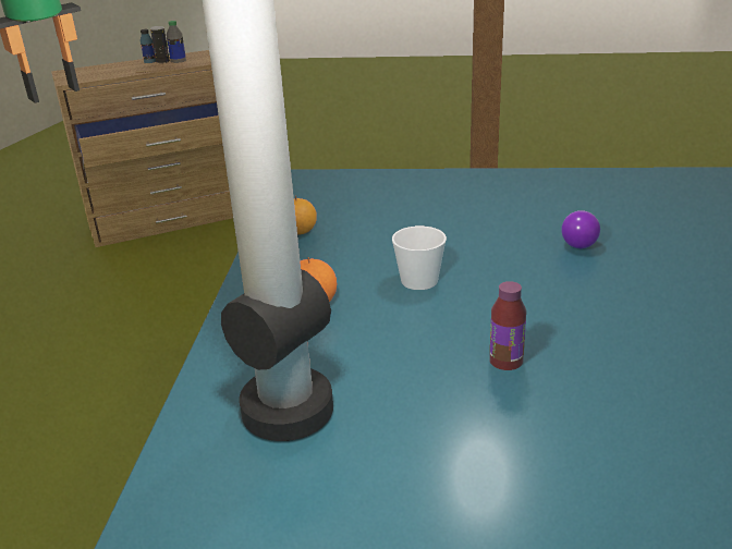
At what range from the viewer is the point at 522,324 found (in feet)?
3.465

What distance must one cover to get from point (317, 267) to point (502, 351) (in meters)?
0.320

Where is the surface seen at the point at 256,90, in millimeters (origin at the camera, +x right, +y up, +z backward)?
(-109, 183, -787)

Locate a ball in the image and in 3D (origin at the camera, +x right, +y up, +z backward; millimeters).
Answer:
(581,229), at (370, 78, -1344)

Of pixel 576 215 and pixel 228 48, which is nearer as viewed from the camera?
pixel 228 48

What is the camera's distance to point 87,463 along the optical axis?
6.847 ft

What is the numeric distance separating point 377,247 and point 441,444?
1.744ft

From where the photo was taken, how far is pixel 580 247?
136.8 cm

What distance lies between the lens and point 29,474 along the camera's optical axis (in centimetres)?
206.2

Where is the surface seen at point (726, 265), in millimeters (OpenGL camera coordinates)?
(607, 16, -1312)

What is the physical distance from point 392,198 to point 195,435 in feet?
2.475

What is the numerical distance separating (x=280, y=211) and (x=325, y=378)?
0.272m

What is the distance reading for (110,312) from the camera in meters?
2.747

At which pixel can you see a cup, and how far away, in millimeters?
(418, 261), 1250 millimeters

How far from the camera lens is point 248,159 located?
0.821 m

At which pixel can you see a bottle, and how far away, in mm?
(508, 328), 1053 mm

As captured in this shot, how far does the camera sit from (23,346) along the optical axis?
8.472 ft

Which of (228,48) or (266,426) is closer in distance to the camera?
(228,48)

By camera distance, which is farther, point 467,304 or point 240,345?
point 467,304

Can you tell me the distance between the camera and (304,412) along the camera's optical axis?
97.4 cm
